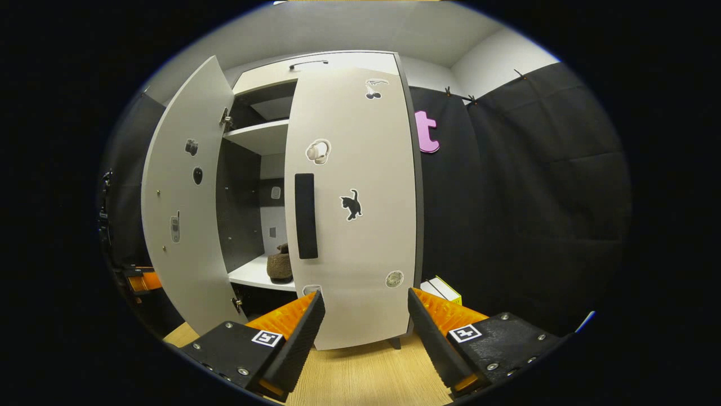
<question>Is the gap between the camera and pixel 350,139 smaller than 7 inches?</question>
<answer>No</answer>
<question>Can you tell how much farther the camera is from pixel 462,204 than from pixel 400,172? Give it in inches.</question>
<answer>20.0 inches</answer>
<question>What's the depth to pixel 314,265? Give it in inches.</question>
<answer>12.5 inches</answer>
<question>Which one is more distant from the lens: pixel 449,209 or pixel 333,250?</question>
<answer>Pixel 449,209</answer>
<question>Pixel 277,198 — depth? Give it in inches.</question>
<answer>26.4 inches</answer>
